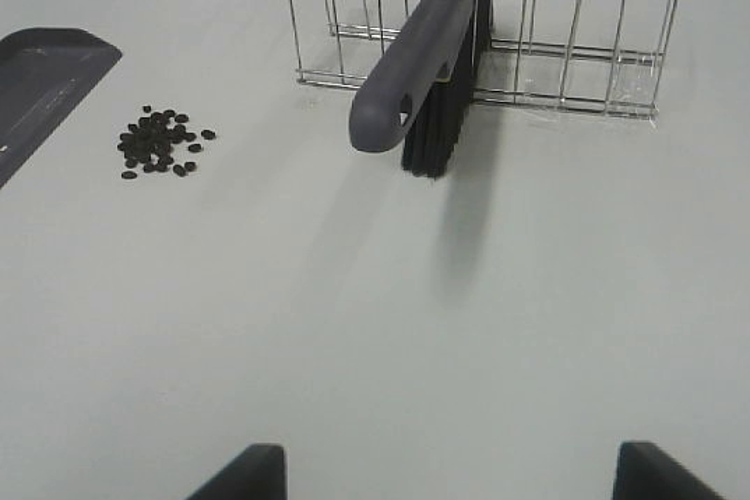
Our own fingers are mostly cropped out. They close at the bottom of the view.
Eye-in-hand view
What left/right and up/down correction puts the purple brush at pixel (419, 70) dead ahead of the jaws? Reply in plain English.

0in left and 2in up.

depth of the purple brush at pixel (419, 70)
Reply in plain English.

Estimated at 15in.

